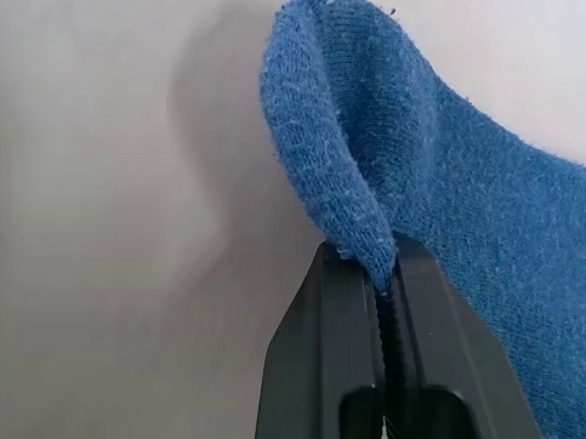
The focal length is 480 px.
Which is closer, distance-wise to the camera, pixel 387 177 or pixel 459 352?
pixel 459 352

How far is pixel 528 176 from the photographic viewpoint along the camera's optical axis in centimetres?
13.3

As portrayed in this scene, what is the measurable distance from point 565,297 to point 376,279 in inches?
3.19

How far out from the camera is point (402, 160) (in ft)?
0.325

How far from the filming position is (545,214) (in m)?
0.132

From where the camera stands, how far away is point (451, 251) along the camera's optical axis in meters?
0.110

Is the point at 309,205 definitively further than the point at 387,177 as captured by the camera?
No

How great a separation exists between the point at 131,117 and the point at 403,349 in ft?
0.232

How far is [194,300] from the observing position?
0.092 meters

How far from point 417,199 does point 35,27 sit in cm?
8.7

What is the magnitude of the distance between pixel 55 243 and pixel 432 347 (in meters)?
0.066

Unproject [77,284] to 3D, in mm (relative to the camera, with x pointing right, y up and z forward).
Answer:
(-38, -11, 86)

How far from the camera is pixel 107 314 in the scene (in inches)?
3.40

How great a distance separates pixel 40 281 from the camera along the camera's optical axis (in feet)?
0.274

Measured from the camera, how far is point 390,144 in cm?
9.9

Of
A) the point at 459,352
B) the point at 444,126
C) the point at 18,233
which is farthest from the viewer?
the point at 444,126

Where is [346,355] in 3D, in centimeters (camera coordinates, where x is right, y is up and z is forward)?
(0.7, -1.8, 6.2)

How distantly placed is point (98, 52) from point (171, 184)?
0.106 ft

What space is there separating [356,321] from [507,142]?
95 millimetres

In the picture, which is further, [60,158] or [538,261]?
[538,261]

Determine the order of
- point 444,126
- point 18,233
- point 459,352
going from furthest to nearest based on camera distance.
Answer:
point 444,126
point 18,233
point 459,352

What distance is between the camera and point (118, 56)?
101 millimetres

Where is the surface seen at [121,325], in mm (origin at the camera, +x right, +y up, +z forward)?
(-30, -19, 86)
